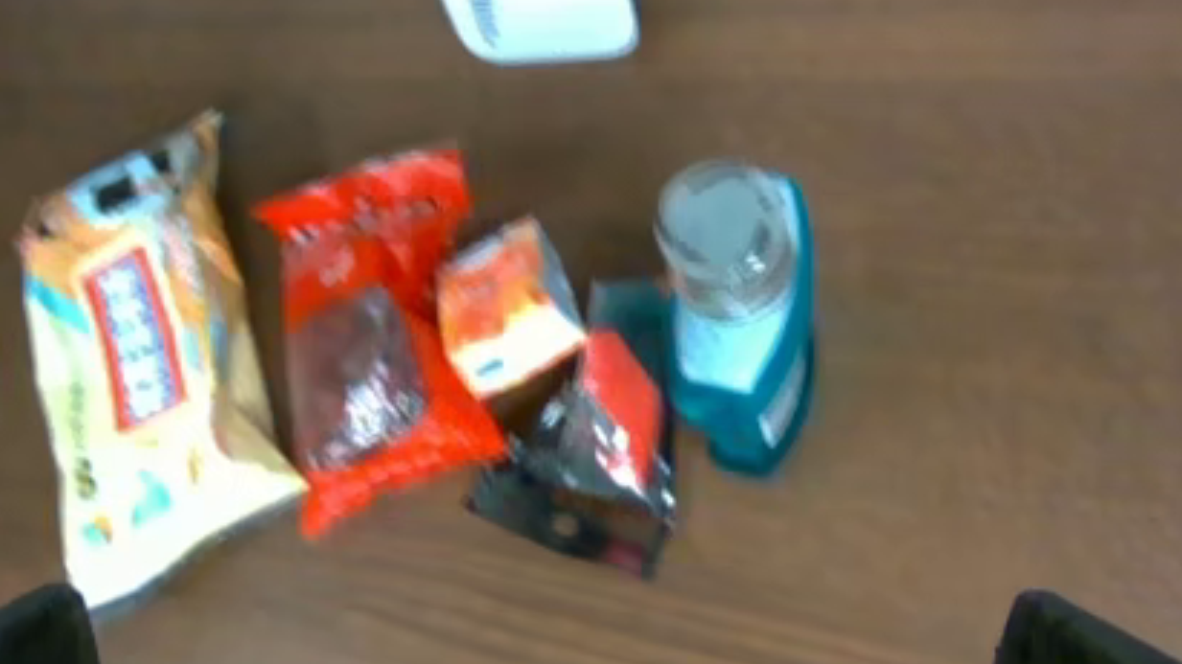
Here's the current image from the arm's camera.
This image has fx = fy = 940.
Q1. To put the bottle at (731, 208) on the opposite side of the yellow wet-wipe pack at (176, 469) in the camera's view, should it be moved right or left?
A1. Left

Q2. If the aim is to nudge the yellow wet-wipe pack at (176, 469) so it ends up nearer the bottle at (731, 208), should the gripper contact the yellow wet-wipe pack at (176, 469) on its left or right side from the camera's perspective?
A2. Left

Q3. Which of the yellow wet-wipe pack at (176, 469) or the bottle at (731, 208) could the wrist camera touch with a longer straight move?
A3. The yellow wet-wipe pack

